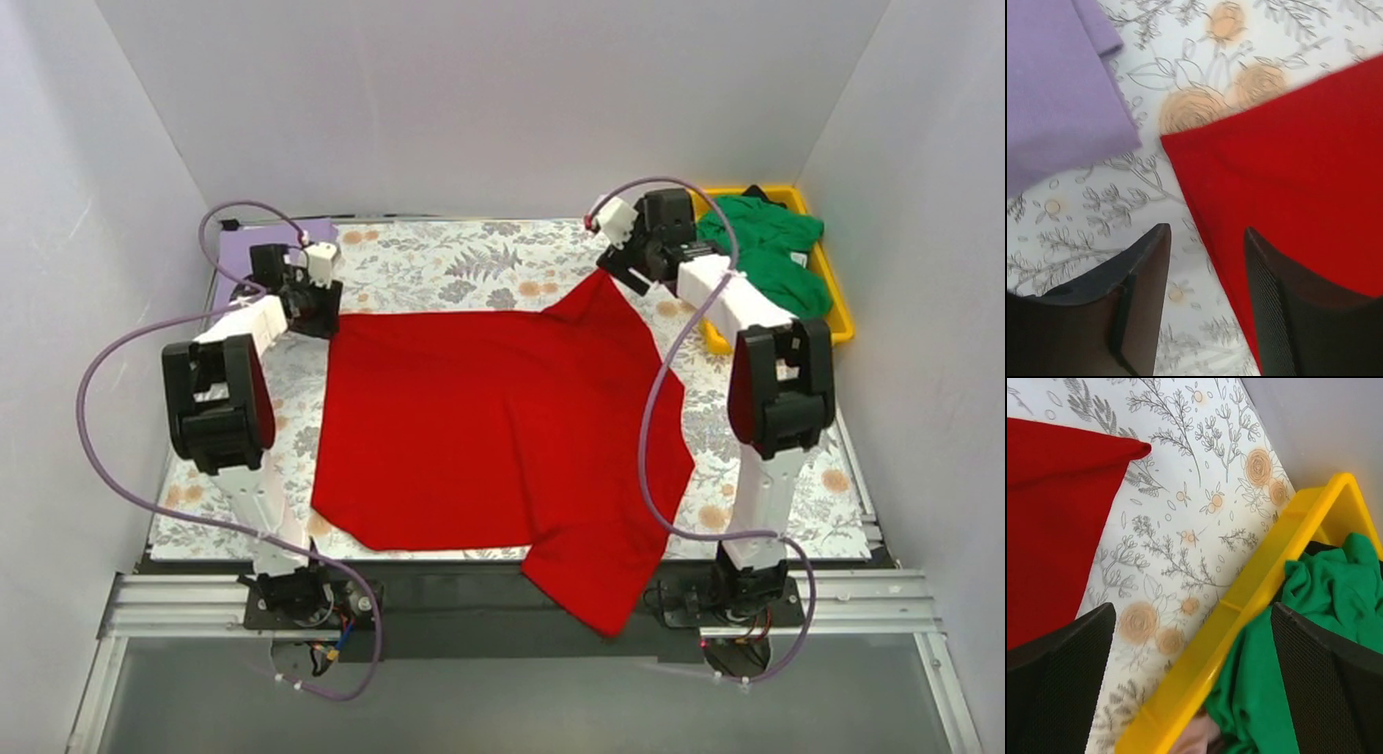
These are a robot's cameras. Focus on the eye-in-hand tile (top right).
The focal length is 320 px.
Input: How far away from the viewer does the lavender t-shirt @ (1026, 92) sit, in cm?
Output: About 15.6 cm from the camera.
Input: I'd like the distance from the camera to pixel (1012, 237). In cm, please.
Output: It's about 19.5 cm away.
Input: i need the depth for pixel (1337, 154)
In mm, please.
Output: 176 mm or so.
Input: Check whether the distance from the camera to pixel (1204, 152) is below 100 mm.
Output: No
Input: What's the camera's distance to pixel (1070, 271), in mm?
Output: Approximately 196 mm.
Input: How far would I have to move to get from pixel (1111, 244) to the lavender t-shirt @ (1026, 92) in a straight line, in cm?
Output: Close to 9.3 cm.
